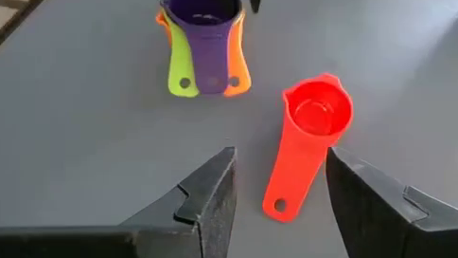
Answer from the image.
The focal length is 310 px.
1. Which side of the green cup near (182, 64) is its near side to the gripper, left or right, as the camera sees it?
right
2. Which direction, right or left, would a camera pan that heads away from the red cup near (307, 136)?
left
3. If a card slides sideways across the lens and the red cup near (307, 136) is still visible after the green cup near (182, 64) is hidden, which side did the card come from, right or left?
left
